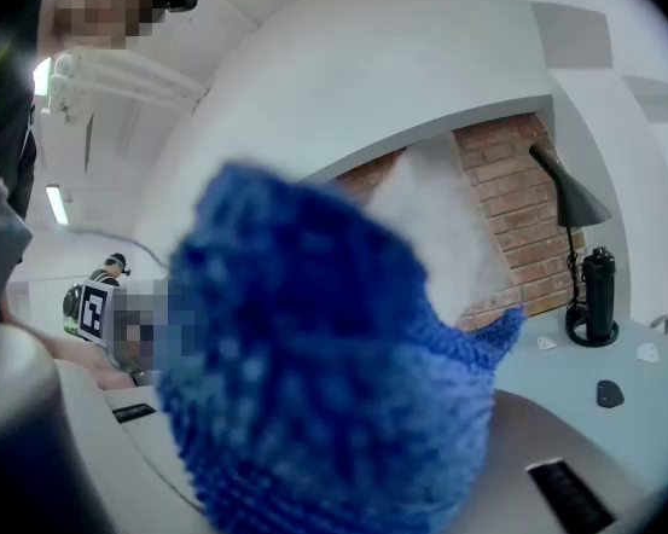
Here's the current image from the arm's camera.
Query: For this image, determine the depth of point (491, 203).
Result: 45.6 cm.
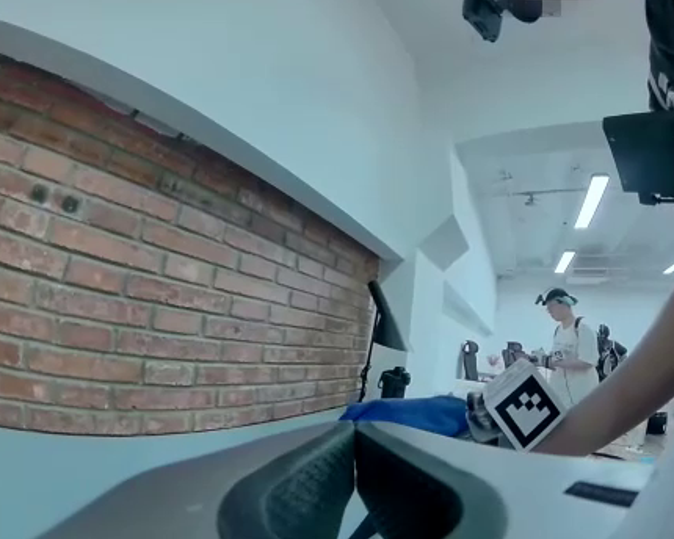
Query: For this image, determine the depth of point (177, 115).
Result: 41.0 cm.
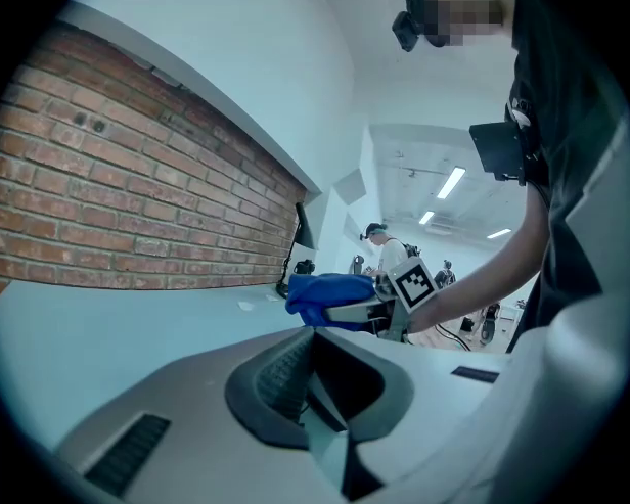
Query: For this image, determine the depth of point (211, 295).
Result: 51.5 cm.
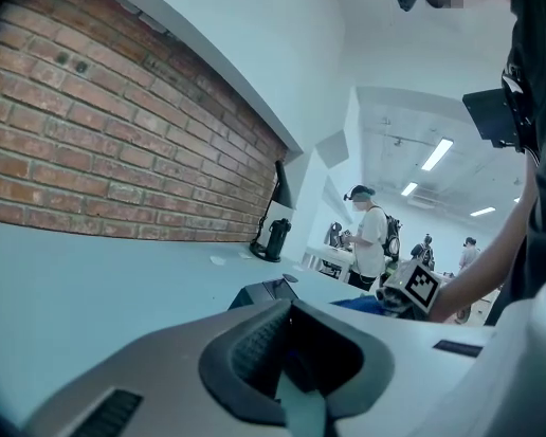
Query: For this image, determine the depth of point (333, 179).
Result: 176.7 cm.
